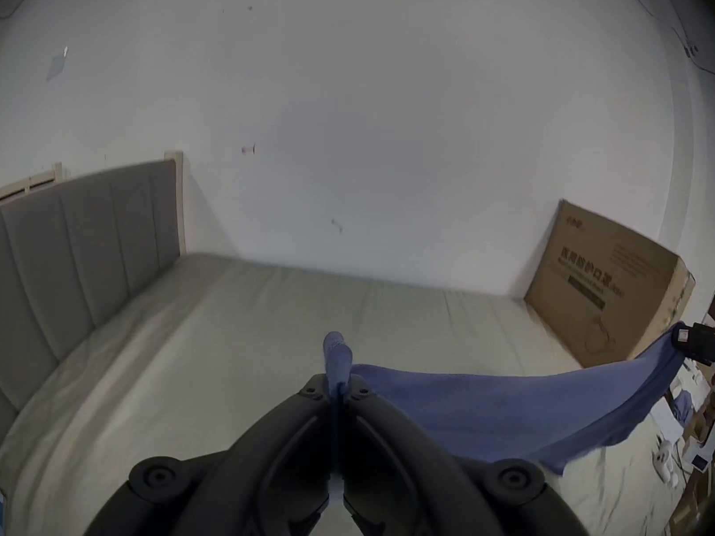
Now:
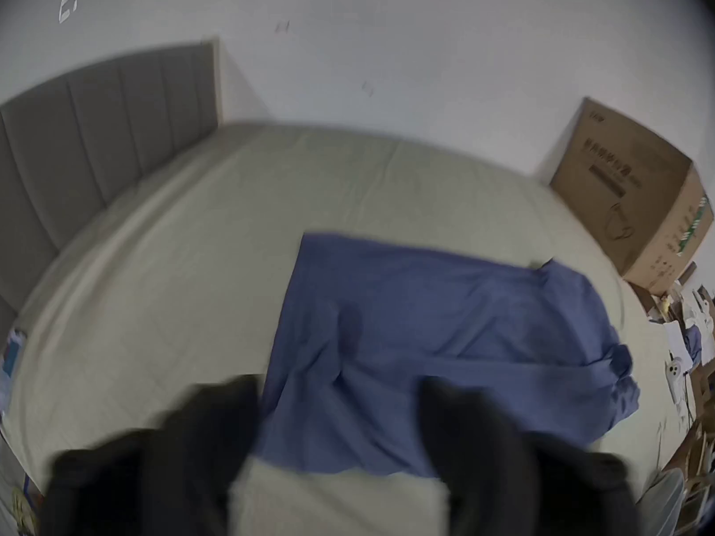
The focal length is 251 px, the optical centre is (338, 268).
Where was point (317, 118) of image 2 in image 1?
[282, 255]
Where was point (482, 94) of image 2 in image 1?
[455, 221]
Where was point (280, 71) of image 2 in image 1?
[244, 201]
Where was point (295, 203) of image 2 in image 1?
[251, 411]
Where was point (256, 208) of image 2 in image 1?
[209, 417]
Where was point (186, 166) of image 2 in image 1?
[139, 325]
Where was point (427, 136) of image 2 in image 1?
[397, 272]
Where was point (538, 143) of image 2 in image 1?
[512, 261]
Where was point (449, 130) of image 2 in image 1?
[420, 263]
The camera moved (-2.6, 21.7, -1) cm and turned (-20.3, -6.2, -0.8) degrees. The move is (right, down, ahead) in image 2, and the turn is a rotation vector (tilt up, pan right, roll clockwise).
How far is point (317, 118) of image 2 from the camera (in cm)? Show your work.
Match in image 1: (282, 255)
Lens distortion: too large to triangulate
Depth ≈ 86.2 cm
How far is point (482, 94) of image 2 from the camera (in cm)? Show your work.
Match in image 1: (455, 221)
Lens distortion: too large to triangulate
Depth ≈ 69.5 cm
